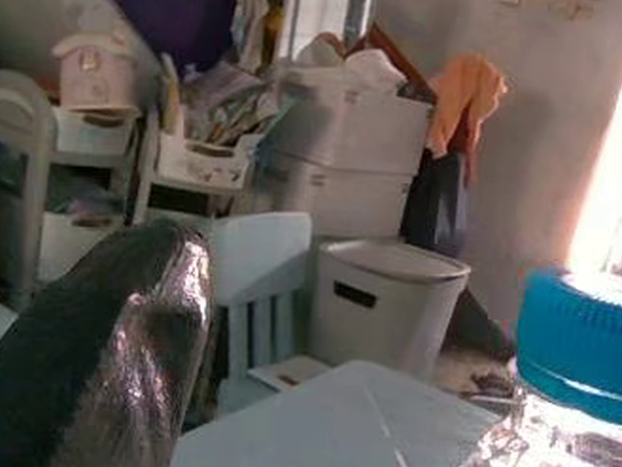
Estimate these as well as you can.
Q1. Can you see whether point <225, 464> or point <579, 297> is farther from the camera? Reply in plain English.
A1. Looks like point <225, 464>.

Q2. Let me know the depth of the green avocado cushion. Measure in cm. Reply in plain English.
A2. This image doesn't seem to have a green avocado cushion in it.

Q3. Locate a blue cap with one point.
A3. <619, 348>

